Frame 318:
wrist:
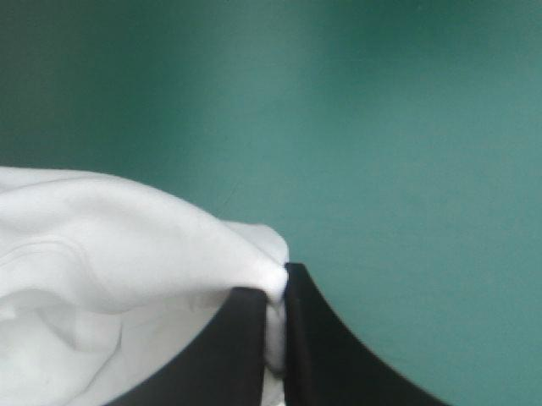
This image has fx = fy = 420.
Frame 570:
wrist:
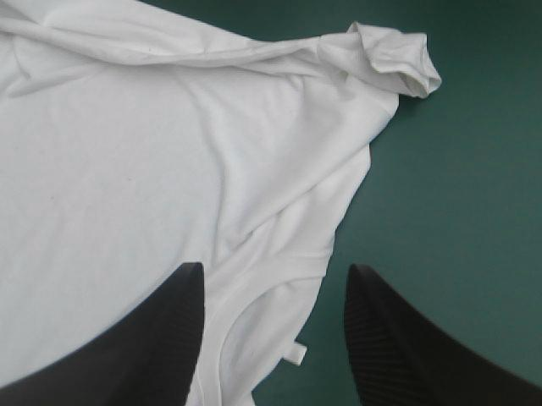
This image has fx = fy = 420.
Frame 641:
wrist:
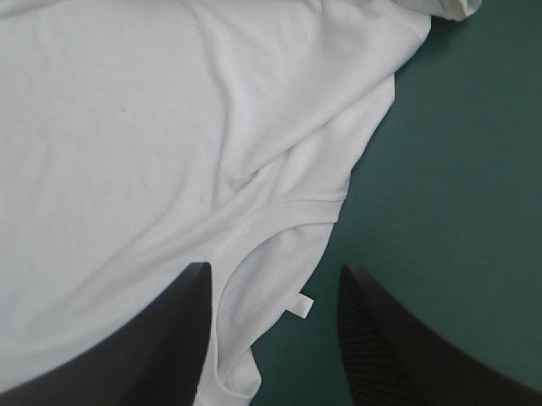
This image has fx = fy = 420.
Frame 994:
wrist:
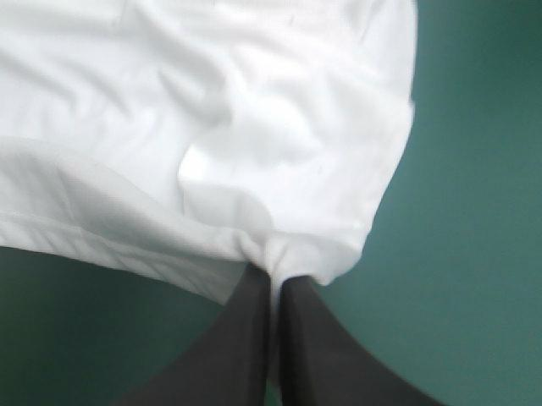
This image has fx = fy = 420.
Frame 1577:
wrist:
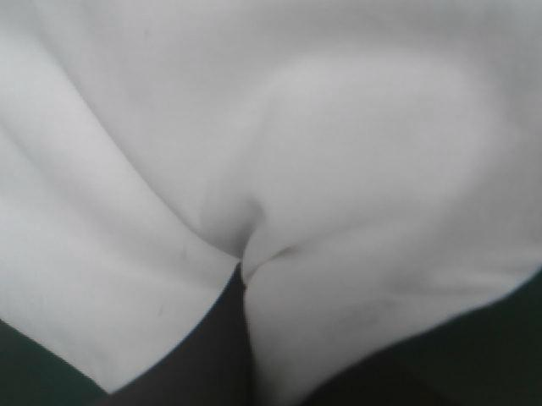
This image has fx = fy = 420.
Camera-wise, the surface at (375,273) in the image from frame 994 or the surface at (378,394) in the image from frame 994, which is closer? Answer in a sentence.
The surface at (378,394) in the image from frame 994 is in front.
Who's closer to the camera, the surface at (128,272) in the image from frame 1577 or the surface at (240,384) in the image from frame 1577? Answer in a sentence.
The nearer one is the surface at (240,384) in the image from frame 1577.
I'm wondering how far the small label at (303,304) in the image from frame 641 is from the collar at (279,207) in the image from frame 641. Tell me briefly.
76 mm
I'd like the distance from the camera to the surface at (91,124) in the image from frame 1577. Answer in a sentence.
That's 153 mm.
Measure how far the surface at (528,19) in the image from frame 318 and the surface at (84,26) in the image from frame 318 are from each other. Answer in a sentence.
They're about 336 mm apart.
